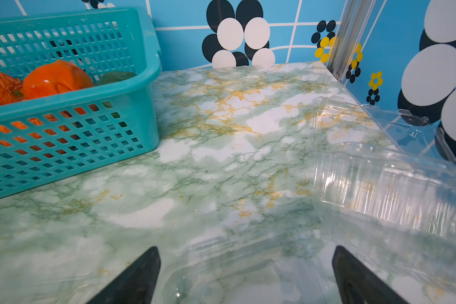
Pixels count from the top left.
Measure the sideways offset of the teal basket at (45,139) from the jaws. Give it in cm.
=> I'd say 18.5 centimeters to the left.
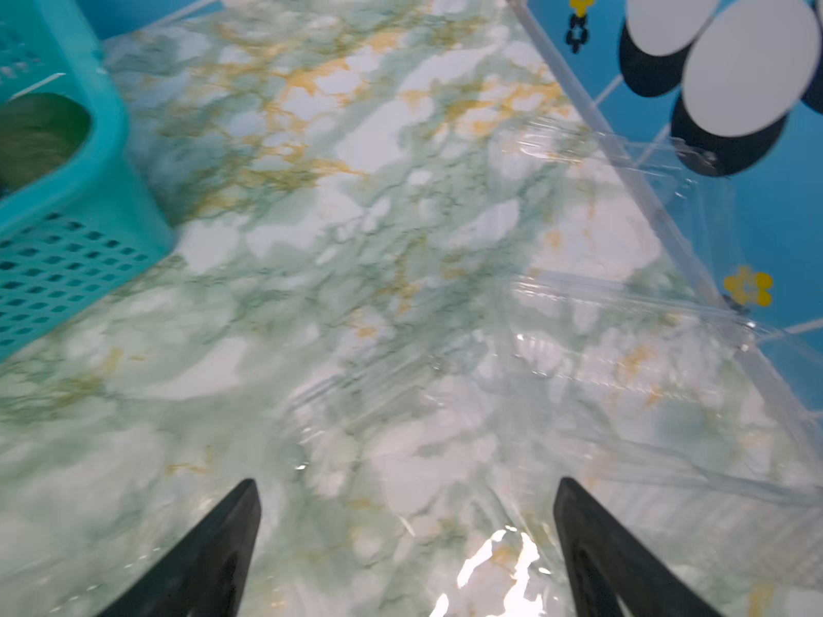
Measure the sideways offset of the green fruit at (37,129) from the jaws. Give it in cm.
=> I'd say 19.8 centimeters to the left.
